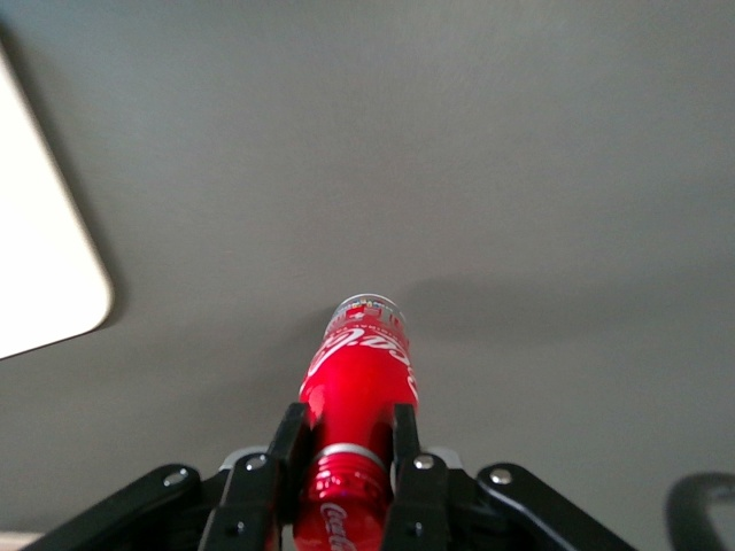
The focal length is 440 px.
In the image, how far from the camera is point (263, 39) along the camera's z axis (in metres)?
0.32

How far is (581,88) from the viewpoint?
0.33 m

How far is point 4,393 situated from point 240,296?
0.726 ft

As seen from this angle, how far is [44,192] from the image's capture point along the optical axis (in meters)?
0.33

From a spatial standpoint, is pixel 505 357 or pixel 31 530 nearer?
pixel 505 357

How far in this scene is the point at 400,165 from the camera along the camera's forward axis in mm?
337

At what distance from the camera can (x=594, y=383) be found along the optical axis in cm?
38.0

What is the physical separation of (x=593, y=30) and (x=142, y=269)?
38.6 centimetres

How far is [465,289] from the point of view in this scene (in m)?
0.36

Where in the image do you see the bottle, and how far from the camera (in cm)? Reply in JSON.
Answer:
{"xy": [358, 373], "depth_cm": 16.0}

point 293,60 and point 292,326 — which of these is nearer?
point 293,60

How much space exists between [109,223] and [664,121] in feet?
1.42

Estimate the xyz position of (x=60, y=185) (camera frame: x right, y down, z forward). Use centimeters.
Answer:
(-23.6, -6.9, 33.1)

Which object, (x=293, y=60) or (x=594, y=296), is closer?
(x=293, y=60)

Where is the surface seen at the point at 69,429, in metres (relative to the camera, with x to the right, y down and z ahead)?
(-0.262, 0.133, 0.379)

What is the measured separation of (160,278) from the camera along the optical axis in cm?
35.2

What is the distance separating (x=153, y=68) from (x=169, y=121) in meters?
0.04

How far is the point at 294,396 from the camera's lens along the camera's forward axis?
0.38 meters
